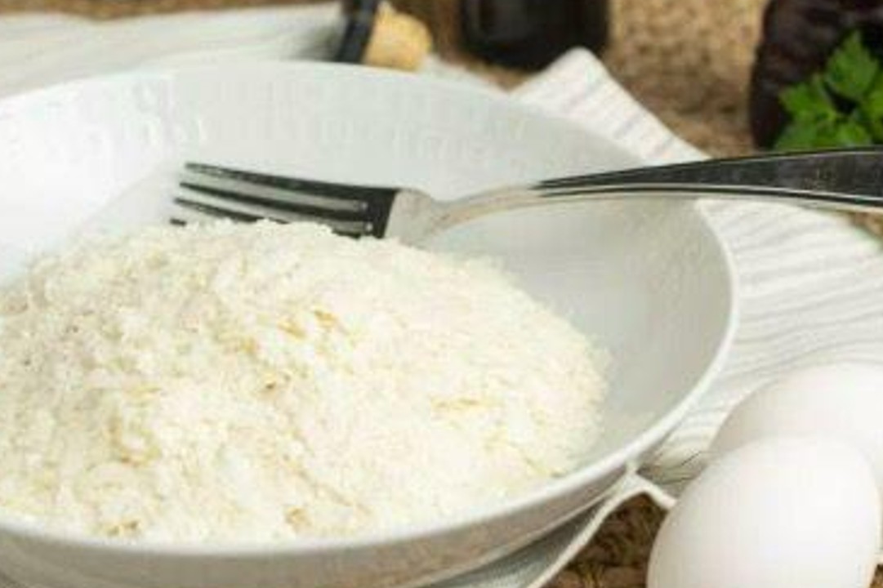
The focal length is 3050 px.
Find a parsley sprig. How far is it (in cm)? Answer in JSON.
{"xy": [862, 113], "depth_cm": 87.4}
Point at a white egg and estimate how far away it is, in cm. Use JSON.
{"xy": [867, 425], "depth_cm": 69.8}
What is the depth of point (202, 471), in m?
0.67
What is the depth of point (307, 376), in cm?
69.1
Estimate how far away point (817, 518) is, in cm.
65.8
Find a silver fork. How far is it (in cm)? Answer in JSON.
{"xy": [431, 216], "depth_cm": 80.3}
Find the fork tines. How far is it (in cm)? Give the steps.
Position in the image: (274, 198)
Edges: (180, 186), (375, 214)
Apparent size = √((375 - 180)² + (214 - 186)²) = 197 px
True size ≈ 5.2 cm
Depth = focal length × true size / apparent size = 3050 × 5.2 / 197 = 80.5 cm
